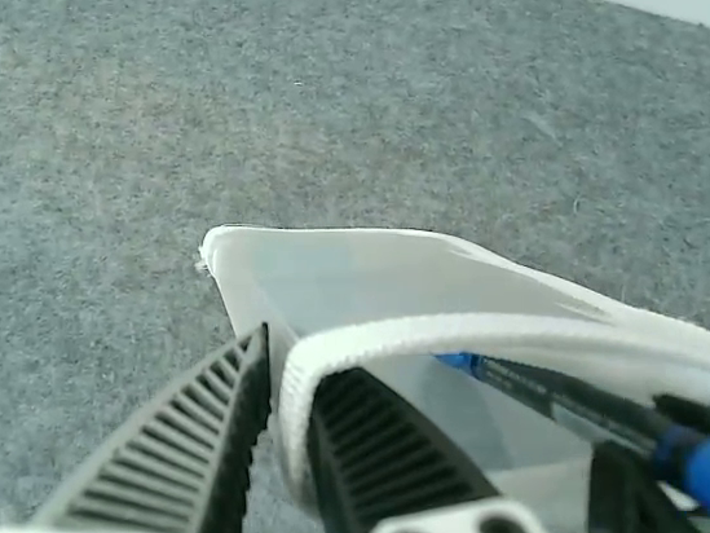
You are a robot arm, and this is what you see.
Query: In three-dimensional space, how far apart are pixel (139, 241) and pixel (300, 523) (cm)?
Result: Somewhere around 15.7cm.
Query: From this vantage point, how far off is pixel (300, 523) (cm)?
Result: It's roughly 24.7cm from the lens.
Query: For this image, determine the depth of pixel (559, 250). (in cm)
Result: Maybe 30.7cm.
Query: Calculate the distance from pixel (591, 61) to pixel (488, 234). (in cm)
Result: Roughly 13.9cm in a straight line.
